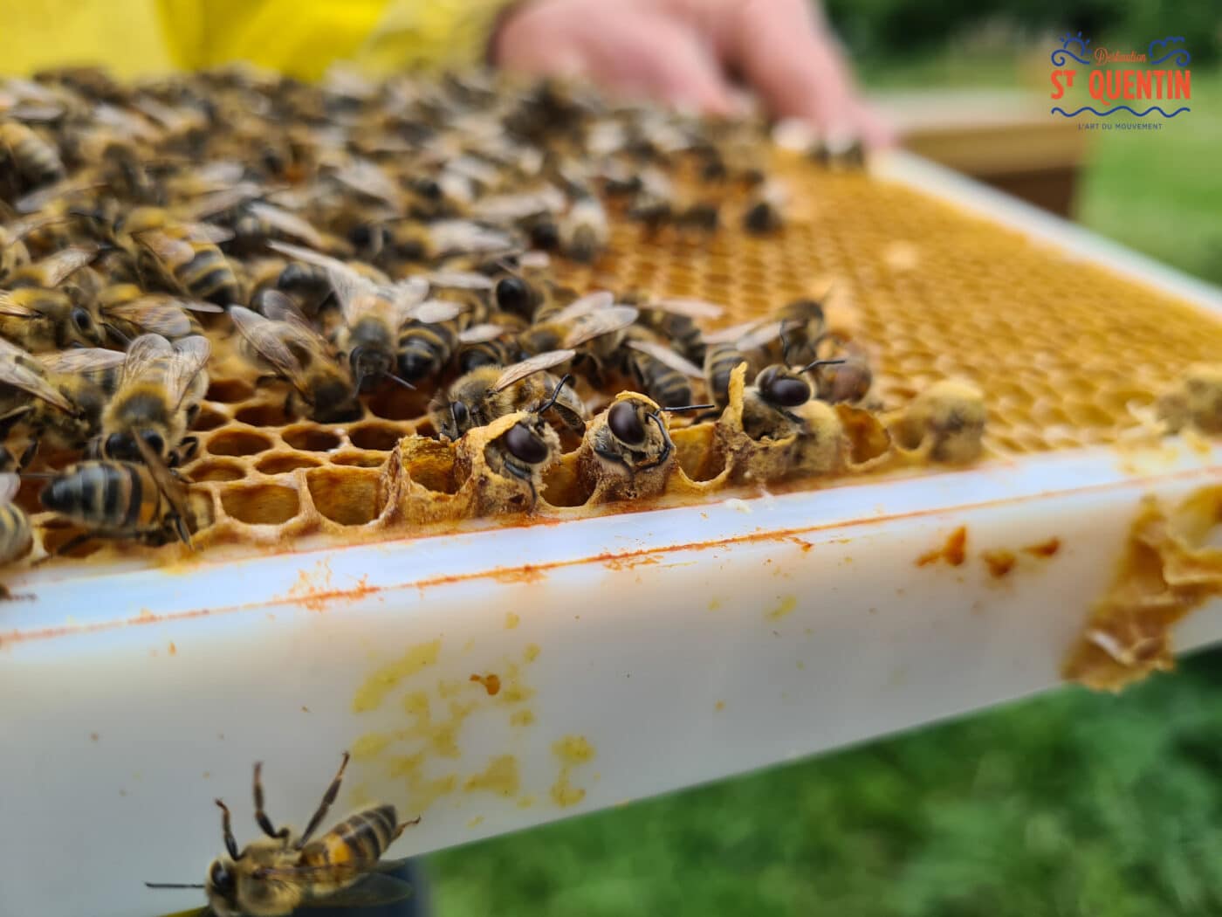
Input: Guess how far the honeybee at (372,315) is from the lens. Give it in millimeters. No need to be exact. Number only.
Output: 93
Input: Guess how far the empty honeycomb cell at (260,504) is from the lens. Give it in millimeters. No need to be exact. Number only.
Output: 85
